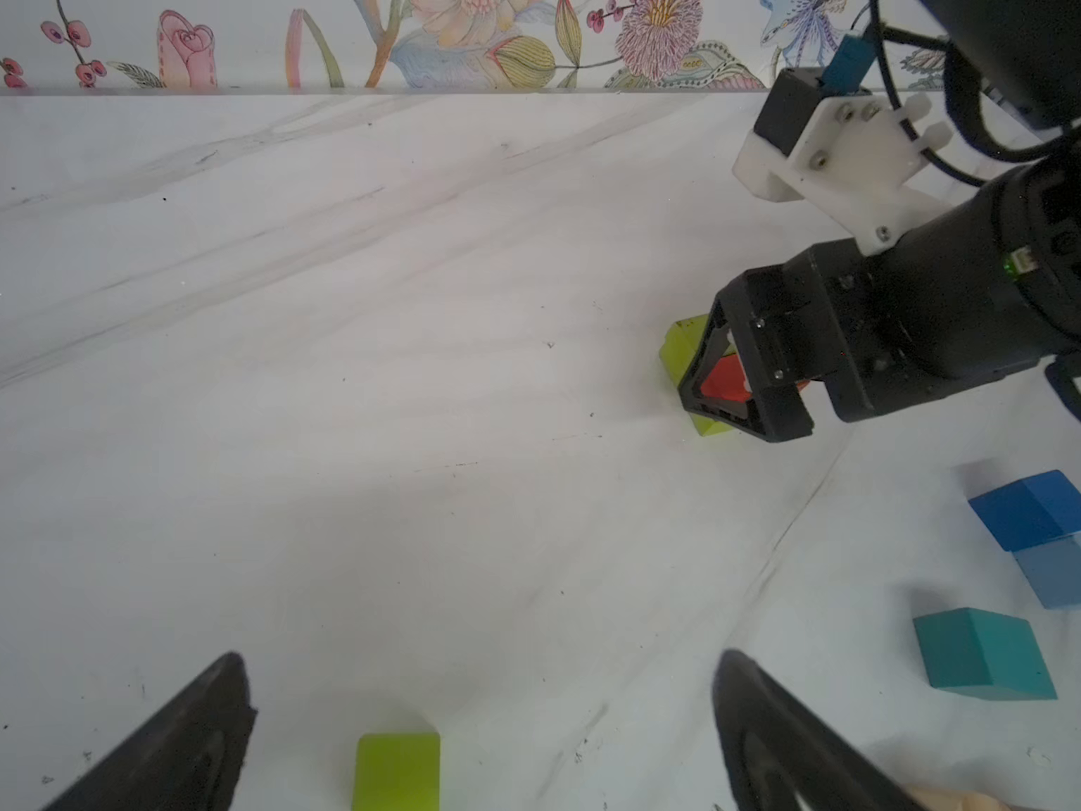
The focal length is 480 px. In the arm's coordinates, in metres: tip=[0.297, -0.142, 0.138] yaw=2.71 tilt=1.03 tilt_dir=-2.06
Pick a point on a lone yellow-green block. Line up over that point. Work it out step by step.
Lone yellow-green block: at (397, 786)
Where the gripper would land: (449, 709)
Error right in the image ≈ -0.018 m
Error up in the image ≈ -0.023 m
Image right, in the arm's axes = (cos(yaw), sin(yaw)) = (cos(2.71), sin(2.71)) = (-0.908, 0.418)
Image up, in the arm's axes = (-sin(yaw), cos(yaw)) = (-0.418, -0.908)
Move = error right × image right + error up × image up = -0.018 × (-0.908, 0.418) + (-0.023) × (-0.418, -0.908) = (0.026, 0.013) m
Target = tip + move = (0.297, -0.142) + (0.026, 0.013) = (0.323, -0.129) m
Length of the move = √(0.026² + 0.013²) = 0.029 m
Lined up before the move (within 0.02 m)? 0.029 ≥ 0.02, so no
